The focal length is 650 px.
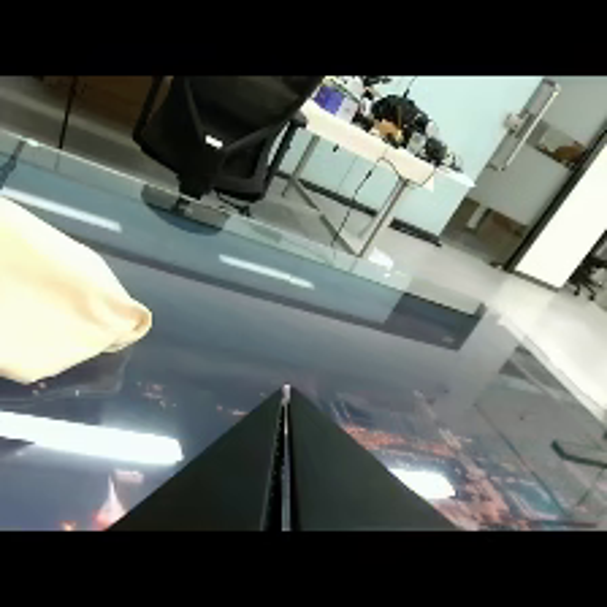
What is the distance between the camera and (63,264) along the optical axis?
1.879ft

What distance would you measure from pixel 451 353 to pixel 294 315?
0.310 m

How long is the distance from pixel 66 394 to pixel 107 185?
488 mm

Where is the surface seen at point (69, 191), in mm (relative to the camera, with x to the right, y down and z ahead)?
(-278, -160, 845)

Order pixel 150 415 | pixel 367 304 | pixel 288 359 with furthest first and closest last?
1. pixel 367 304
2. pixel 288 359
3. pixel 150 415

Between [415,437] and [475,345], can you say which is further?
[475,345]

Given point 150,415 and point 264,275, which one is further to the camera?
point 264,275

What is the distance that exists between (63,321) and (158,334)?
116 mm

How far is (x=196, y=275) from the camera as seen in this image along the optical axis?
0.816 m

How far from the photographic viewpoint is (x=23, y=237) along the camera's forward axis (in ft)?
1.860

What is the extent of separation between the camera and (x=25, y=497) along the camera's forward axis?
1.352 feet

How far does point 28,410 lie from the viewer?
47.7cm

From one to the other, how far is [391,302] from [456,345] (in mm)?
129

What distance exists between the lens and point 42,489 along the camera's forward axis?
1.389ft

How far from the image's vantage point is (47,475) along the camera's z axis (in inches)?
17.13

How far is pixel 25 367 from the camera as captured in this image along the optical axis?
49.9 centimetres

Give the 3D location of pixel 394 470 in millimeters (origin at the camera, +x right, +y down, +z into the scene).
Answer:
(112, 157, 654)

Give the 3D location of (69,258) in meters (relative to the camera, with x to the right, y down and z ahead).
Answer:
(-0.191, -0.049, 0.582)

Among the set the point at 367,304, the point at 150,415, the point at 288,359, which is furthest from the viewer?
the point at 367,304

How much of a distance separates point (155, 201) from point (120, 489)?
58.9 centimetres

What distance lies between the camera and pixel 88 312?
572 mm

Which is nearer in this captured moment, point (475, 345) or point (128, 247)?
point (128, 247)

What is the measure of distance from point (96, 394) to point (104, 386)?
0.051ft
